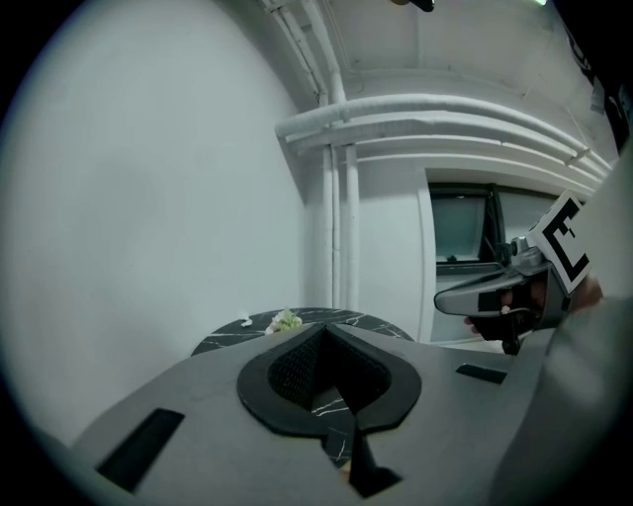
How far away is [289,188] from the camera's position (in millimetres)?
1143

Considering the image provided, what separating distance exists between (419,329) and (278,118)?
6.806 ft

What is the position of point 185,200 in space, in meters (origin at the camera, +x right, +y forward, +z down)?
(-0.500, 0.434, -0.198)

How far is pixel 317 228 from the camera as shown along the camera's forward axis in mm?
1313

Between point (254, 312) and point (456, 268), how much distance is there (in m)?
1.762

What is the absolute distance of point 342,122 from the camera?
36.47 inches

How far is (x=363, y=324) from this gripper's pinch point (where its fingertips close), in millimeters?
628

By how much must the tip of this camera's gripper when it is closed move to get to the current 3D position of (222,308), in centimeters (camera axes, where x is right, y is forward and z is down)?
(-44.8, 47.8, 20.1)

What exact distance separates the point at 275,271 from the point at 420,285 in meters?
1.107

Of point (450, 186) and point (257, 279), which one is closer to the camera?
point (257, 279)

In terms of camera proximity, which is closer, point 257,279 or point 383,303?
point 257,279

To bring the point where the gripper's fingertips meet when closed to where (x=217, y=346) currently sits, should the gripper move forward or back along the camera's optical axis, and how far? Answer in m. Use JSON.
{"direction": "forward", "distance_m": 0.311}

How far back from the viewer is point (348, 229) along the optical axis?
1.051 metres

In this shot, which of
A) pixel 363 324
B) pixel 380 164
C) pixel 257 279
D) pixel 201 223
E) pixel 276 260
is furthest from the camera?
pixel 380 164

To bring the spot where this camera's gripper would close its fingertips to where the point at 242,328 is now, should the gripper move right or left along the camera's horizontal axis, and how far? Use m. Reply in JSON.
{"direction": "left", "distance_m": 0.347}

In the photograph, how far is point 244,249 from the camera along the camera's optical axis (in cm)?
74.2

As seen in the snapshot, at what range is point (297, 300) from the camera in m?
1.220

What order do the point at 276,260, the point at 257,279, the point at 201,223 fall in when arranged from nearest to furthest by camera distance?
the point at 201,223 → the point at 257,279 → the point at 276,260

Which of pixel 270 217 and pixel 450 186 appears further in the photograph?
pixel 450 186

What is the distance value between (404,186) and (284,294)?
1296 millimetres

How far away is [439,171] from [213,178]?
1.684 meters

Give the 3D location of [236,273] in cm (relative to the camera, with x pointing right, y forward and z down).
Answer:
(-40.8, 68.7, 10.2)

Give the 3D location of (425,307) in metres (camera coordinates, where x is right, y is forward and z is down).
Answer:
(0.858, 1.021, 0.444)

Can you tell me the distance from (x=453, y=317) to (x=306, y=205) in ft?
6.140

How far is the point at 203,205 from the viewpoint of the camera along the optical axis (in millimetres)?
513

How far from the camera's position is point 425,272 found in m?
1.034

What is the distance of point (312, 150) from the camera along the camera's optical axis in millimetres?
1225
